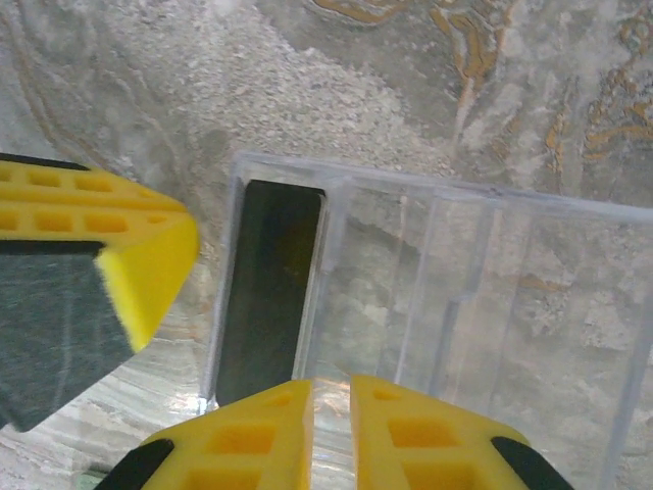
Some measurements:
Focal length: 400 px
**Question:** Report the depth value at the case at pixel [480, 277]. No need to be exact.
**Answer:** 14 centimetres

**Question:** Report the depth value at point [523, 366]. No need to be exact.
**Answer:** 14 centimetres

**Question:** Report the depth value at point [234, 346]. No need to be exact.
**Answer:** 16 centimetres

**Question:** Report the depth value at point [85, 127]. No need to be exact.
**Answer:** 17 centimetres

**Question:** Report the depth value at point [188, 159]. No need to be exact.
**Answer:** 16 centimetres

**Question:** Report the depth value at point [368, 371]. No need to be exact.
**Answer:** 15 centimetres

